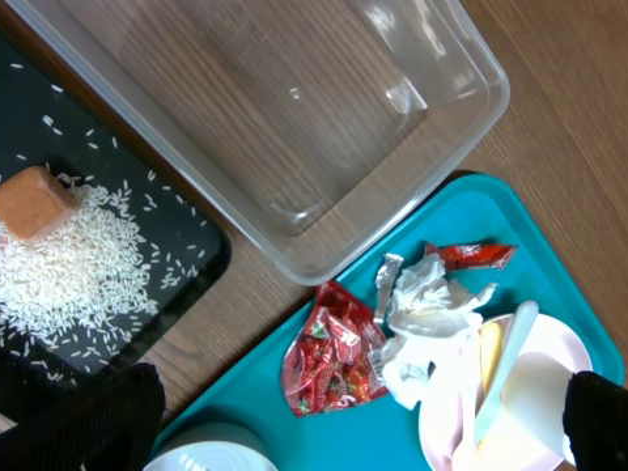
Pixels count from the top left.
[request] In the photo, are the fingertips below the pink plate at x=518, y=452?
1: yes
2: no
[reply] 2
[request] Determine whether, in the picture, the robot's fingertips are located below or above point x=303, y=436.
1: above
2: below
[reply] 1
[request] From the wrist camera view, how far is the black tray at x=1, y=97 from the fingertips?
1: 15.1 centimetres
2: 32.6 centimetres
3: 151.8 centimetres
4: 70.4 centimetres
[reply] 2
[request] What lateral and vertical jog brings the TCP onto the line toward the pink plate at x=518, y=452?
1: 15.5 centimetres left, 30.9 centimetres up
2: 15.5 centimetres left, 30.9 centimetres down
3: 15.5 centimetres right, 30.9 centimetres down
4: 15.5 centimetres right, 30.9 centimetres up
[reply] 3
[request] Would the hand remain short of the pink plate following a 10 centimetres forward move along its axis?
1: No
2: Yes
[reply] 2
